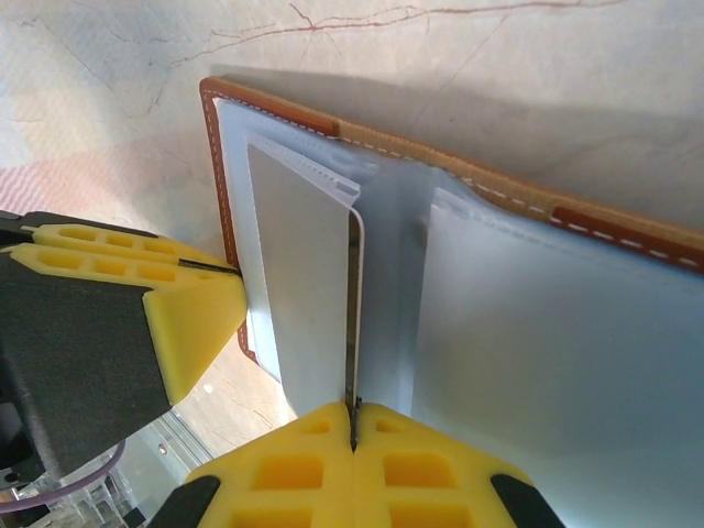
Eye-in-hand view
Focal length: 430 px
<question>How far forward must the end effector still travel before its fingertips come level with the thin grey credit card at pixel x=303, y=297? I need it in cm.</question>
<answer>2.5cm.</answer>
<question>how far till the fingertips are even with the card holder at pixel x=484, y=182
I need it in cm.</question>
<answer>0.5cm.</answer>
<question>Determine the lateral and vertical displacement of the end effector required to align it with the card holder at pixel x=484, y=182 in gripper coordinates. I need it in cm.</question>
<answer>Right 2.2cm and up 5.2cm.</answer>
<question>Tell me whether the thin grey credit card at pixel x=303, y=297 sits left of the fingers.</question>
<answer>Yep.</answer>
